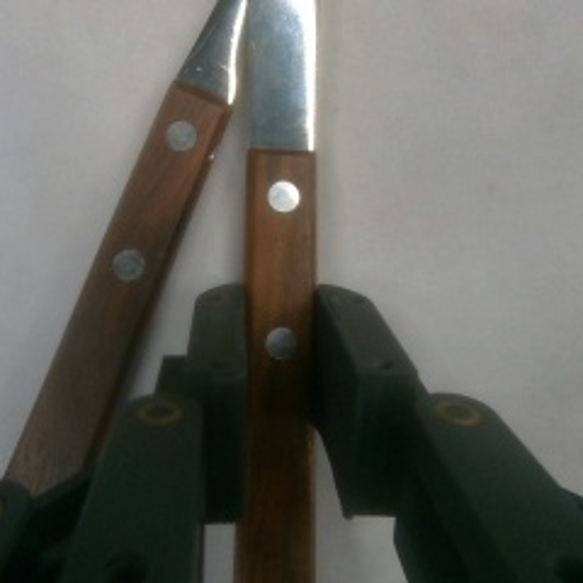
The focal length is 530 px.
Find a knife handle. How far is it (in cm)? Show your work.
Pixel: (66, 423)
Opposite edges: (85, 279), (152, 307)
Size in pixels = √((152 − 85)² + (307 − 279)²) = 73 px
Actual size ≈ 1.3 cm
Distance from the camera = focal length × actual size / size in pixels = 530 × 1.3 / 73 = 9.4 cm
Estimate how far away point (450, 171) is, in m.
0.11
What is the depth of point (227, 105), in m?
0.09
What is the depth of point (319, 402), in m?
0.09
